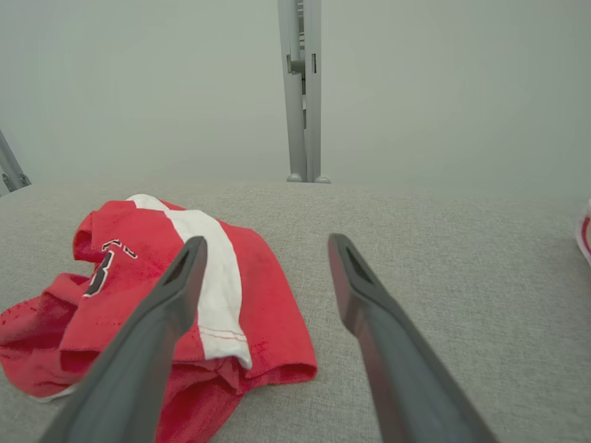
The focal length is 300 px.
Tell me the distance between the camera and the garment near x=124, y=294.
about 0.155 meters
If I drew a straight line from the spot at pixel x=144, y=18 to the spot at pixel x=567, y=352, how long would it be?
about 0.852 meters
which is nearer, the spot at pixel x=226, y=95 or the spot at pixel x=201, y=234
the spot at pixel x=201, y=234
